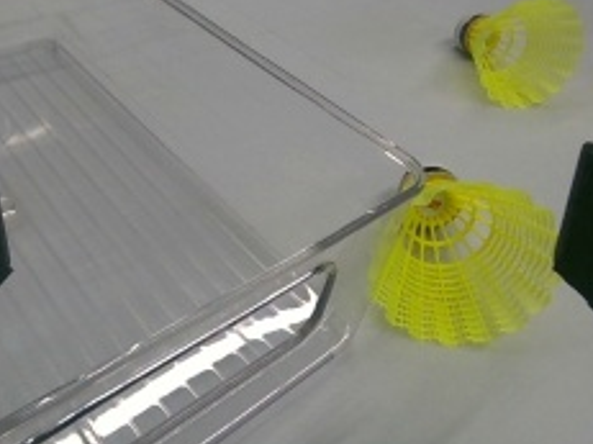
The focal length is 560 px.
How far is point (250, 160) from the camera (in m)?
0.271
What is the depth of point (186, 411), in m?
0.168
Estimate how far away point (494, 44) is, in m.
0.344
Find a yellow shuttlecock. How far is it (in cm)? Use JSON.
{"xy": [519, 42], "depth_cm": 34.2}
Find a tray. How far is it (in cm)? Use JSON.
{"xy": [198, 188], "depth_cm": 25.0}
